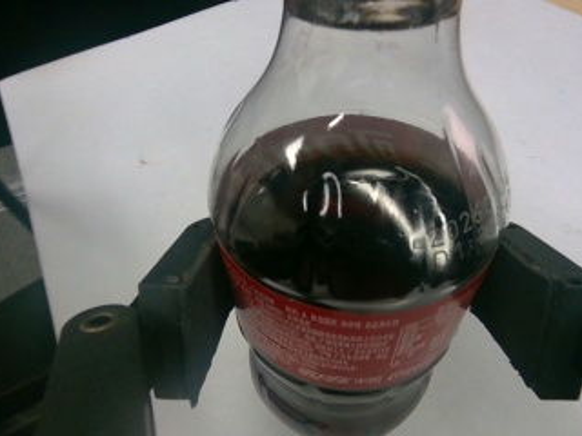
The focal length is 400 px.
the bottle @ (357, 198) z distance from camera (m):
0.073
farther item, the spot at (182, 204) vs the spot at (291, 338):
spot at (182, 204)
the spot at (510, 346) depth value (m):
0.088
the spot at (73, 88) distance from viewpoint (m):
0.371
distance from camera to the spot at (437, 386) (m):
0.179
